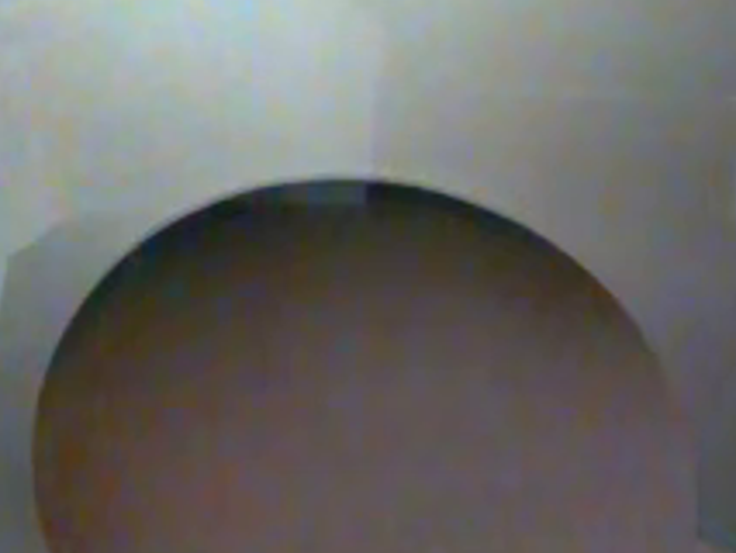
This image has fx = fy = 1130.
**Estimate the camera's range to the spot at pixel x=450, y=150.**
72 mm

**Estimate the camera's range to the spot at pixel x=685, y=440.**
76 mm

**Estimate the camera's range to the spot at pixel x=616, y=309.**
74 mm

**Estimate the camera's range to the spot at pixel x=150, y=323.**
78 mm

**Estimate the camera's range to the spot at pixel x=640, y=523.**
78 mm

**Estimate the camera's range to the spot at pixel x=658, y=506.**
78 mm

